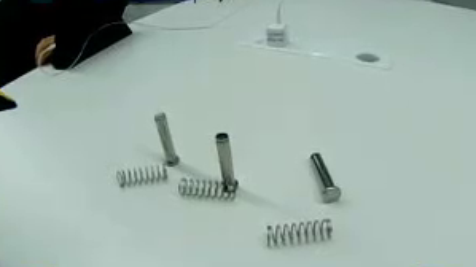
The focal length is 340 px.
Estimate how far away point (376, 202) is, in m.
0.272
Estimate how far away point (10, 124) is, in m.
0.476
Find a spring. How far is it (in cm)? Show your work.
Pixel: (314, 231)
Endpoints: (265, 238), (332, 229)
Size in the image = √((332 - 265)² + (238 - 229)²) = 68 px
Actual size ≈ 5.2 cm
Distance = focal length × actual size / size in the image = 340 × 5.2 / 68 = 26.0 cm
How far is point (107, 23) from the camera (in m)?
0.763
